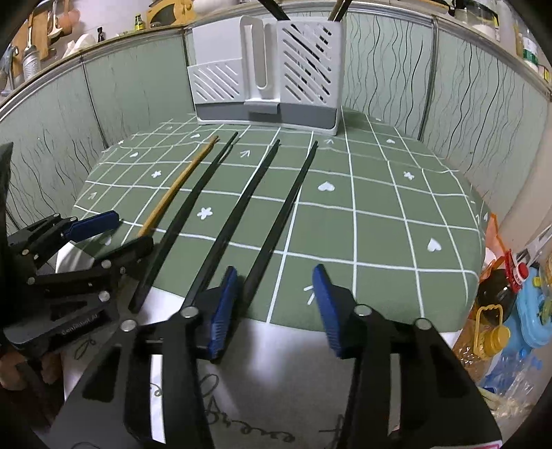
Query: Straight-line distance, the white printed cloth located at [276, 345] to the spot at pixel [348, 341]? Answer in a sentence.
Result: In the real scene, the white printed cloth located at [276, 345] and the spot at pixel [348, 341] are separated by 0.048 meters, point to point.
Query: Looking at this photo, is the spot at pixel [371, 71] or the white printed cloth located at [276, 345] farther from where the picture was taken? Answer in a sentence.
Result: Comparing the white printed cloth located at [276, 345] and the spot at pixel [371, 71], the more distant object is the spot at pixel [371, 71].
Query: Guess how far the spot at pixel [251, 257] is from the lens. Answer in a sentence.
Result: The distance between the camera and the spot at pixel [251, 257] comes out to 0.140 meters.
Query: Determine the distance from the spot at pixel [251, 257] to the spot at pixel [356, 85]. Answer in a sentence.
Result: Measured point to point, the spot at pixel [251, 257] and the spot at pixel [356, 85] are 0.582 meters apart.
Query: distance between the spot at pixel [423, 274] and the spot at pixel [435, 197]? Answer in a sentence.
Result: The straight-line distance between the spot at pixel [423, 274] and the spot at pixel [435, 197] is 0.106 meters.
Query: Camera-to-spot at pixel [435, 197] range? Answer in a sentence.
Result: The spot at pixel [435, 197] sits 0.176 meters from the camera.
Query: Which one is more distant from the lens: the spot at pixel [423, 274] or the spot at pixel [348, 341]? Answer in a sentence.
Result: Of the spot at pixel [423, 274] and the spot at pixel [348, 341], the one with the larger depth is the spot at pixel [423, 274].
